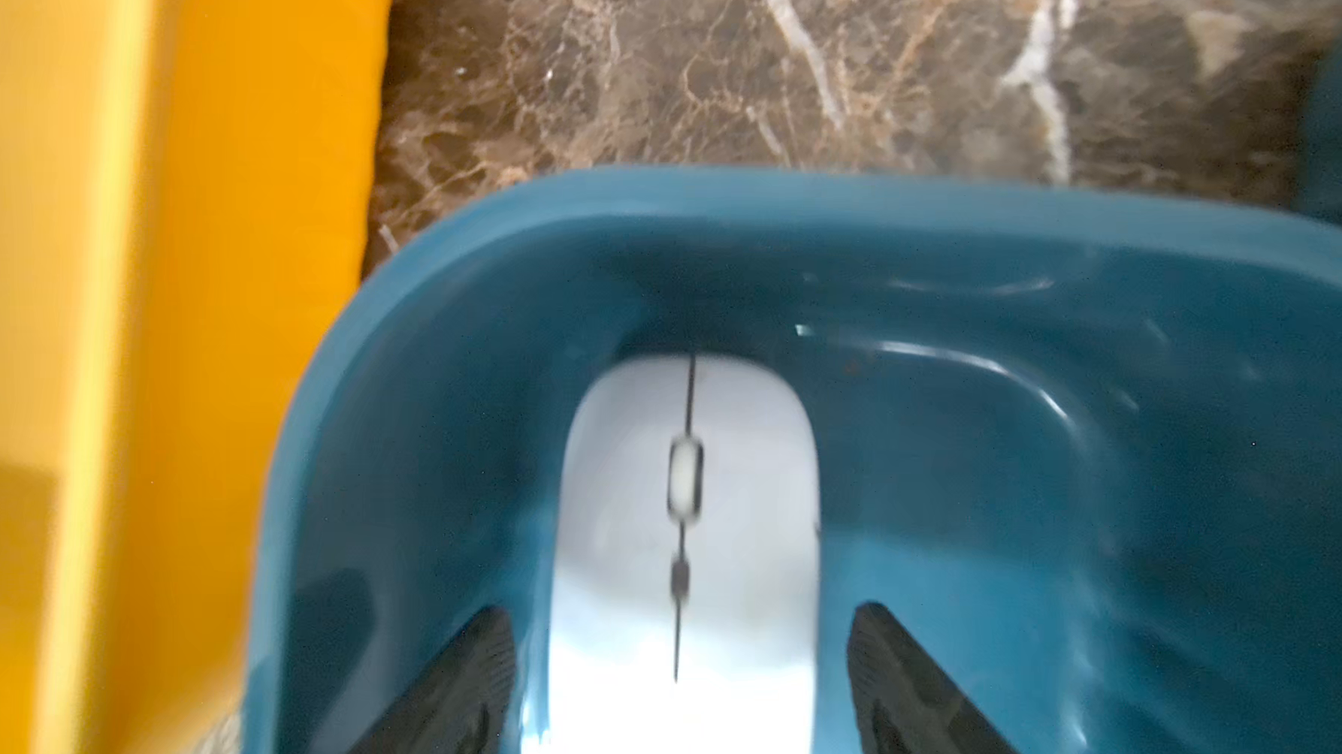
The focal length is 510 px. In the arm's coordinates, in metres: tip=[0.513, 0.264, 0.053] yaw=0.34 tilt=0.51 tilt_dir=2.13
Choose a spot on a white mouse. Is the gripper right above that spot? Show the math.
White mouse: at (710, 731)
Spot straight below the gripper: (684, 627)
Error right in the picture: about 0.005 m
Error up in the picture: about -0.018 m
Picture right, in the arm's axes = (cos(yaw), sin(yaw)) = (cos(0.34), sin(0.34)) = (0.943, 0.333)
Picture up, in the arm's axes = (-sin(yaw), cos(yaw)) = (-0.333, 0.943)
Move = error right * picture right + error up * picture up = 0.005 * (0.943, 0.333) + (-0.018) * (-0.333, 0.943) = (0.011, -0.015) m
Target = tip + move = (0.513, 0.264) + (0.011, -0.015) = (0.524, 0.249) m
Length of the move = sqrt(0.011^2 + (-0.015)^2) = 0.019 m
Lined up (within 0.02 m)? 0.019 < 0.02, so yes
